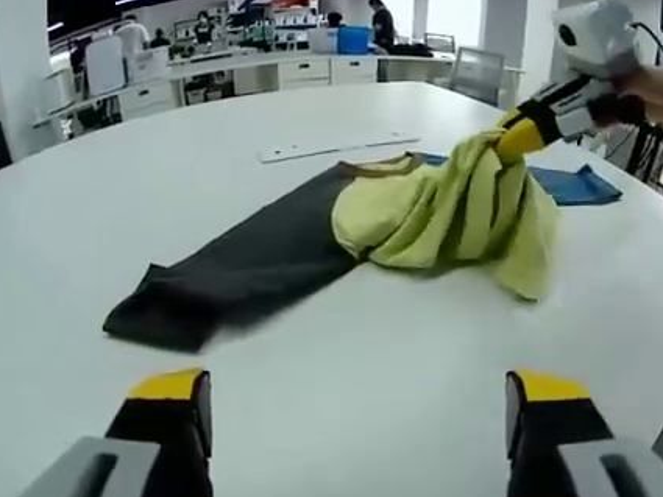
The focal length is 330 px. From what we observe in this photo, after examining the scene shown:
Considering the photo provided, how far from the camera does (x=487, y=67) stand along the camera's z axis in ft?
7.831

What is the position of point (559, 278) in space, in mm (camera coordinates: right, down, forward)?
(229, 32, 276)

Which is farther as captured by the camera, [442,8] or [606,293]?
[442,8]

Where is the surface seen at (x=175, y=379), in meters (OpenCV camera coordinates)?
(-0.054, 0.045, 0.099)

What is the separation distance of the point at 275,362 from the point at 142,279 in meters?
0.168

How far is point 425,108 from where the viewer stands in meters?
0.797

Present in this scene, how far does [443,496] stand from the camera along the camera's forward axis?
140mm

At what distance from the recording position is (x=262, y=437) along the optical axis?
6.97 inches

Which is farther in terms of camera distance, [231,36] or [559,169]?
[231,36]

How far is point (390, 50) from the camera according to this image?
2.520 metres

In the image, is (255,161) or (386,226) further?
(255,161)

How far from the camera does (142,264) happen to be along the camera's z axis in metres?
0.310

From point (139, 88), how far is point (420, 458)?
2392mm

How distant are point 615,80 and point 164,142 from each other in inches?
30.18

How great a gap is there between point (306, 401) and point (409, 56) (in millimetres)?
2939

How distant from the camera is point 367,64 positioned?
231.4cm

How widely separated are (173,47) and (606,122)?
5.734m

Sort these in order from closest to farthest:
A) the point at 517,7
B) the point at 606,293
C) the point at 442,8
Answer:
the point at 606,293
the point at 517,7
the point at 442,8

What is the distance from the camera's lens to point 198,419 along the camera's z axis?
0.084m

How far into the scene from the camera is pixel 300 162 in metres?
0.500

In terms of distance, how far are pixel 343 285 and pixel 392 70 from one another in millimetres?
3103

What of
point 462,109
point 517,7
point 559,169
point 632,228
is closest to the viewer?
point 632,228

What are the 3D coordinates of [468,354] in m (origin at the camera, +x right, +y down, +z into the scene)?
(0.100, 0.079, 0.220)
